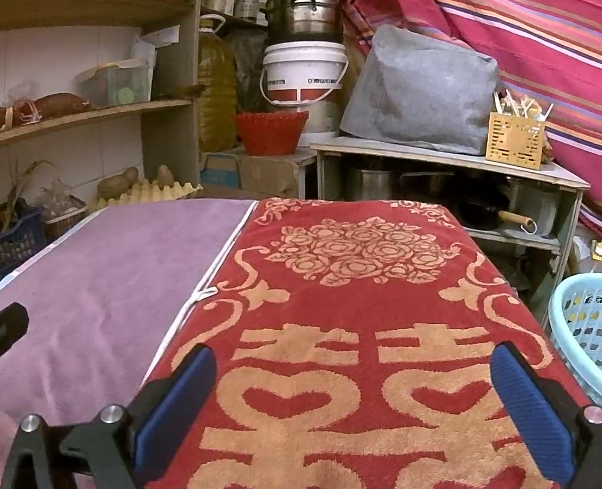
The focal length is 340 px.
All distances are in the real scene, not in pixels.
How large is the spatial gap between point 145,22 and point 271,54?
461 mm

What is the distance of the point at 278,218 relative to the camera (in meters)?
0.529

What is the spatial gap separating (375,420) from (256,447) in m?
0.077

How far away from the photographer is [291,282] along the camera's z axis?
0.355m

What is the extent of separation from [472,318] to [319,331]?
0.466 feet

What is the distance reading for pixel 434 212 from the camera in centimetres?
52.8

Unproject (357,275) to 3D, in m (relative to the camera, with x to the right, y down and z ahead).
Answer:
(0.062, 0.034, 0.366)

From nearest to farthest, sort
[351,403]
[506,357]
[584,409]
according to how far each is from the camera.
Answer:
[584,409]
[506,357]
[351,403]

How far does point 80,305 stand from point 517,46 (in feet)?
4.274

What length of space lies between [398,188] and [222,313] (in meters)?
0.838

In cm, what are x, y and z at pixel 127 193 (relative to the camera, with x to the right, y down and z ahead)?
(-53.3, -15.2, 91.7)

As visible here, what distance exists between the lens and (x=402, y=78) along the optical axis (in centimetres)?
83.6

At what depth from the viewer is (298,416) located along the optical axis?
196mm

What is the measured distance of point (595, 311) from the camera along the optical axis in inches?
11.47

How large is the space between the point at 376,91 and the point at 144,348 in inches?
37.83

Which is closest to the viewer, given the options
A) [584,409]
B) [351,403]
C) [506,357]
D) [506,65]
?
[584,409]

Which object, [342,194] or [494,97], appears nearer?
[494,97]

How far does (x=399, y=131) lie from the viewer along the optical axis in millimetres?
931

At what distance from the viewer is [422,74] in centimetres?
80.0

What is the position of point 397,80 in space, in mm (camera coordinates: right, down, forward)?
(261, -471, 848)

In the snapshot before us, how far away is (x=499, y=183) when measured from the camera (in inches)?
35.85

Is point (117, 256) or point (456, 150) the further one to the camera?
point (456, 150)
